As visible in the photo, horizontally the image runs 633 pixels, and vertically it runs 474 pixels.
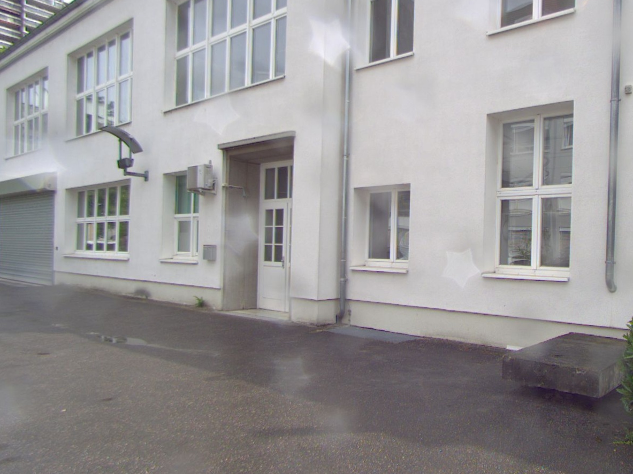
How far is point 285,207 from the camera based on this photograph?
11.7m

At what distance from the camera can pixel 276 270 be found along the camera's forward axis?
1194cm

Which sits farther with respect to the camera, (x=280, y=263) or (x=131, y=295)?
(x=131, y=295)

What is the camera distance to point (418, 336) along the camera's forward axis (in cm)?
856

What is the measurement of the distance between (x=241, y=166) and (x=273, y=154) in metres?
0.87

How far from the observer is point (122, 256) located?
15.6 m

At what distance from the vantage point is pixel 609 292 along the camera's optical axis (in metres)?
6.39

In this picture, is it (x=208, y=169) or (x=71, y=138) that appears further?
(x=71, y=138)

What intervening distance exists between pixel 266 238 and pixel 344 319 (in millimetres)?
3434

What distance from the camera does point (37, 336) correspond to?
888 cm

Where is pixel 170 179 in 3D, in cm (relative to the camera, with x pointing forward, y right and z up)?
(1428, -368, 142)

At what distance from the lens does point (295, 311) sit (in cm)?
1011

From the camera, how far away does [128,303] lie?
1275 cm

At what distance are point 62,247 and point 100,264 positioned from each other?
3.09 m

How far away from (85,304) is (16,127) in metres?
14.0

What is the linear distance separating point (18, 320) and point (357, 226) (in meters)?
6.27

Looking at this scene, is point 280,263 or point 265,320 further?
point 280,263

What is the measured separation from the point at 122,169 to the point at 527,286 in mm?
10842

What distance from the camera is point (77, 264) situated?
17.9m

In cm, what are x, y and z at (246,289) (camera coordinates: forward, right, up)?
(1237, -153, -116)

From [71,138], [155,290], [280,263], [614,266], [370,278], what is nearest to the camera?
[614,266]

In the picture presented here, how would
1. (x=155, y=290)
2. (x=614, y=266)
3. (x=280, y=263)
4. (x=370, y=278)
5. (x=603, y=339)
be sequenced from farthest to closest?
(x=155, y=290), (x=280, y=263), (x=370, y=278), (x=614, y=266), (x=603, y=339)

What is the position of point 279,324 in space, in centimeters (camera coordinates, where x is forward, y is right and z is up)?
(968, -64, -152)
